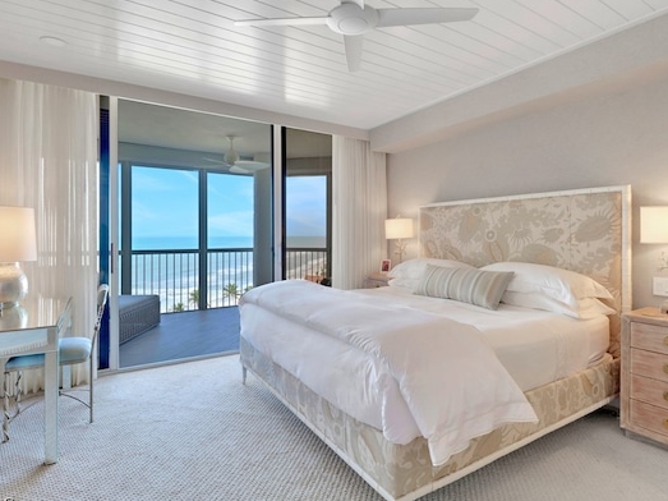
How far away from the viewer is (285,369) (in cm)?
239

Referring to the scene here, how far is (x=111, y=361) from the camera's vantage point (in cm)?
343

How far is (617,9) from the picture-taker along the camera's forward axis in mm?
2161

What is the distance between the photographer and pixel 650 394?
222 cm

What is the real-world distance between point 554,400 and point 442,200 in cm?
240

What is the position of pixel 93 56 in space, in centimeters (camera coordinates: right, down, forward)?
(-174, -140, 272)

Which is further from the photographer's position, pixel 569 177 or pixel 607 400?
pixel 569 177

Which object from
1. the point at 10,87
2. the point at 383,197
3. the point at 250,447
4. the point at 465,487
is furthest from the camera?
the point at 383,197

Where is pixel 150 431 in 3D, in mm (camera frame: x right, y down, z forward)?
(-1180, 1157, 2438)

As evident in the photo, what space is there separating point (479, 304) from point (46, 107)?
3689 mm

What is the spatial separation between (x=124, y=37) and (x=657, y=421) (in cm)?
402

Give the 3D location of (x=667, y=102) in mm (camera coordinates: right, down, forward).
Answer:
(2185, -969, 2464)

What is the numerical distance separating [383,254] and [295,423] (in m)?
2.75

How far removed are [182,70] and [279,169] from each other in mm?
1535

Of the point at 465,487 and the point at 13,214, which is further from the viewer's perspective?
the point at 13,214

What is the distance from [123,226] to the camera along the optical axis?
12.8ft

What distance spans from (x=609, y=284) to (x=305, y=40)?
268cm

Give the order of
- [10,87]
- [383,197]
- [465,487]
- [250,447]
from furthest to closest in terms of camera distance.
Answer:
1. [383,197]
2. [10,87]
3. [250,447]
4. [465,487]

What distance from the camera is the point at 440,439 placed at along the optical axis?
1.46 metres

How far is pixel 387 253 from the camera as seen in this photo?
491 cm

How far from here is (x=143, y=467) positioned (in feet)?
6.74

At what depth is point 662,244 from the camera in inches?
97.8

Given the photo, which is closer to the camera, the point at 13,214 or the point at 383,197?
the point at 13,214
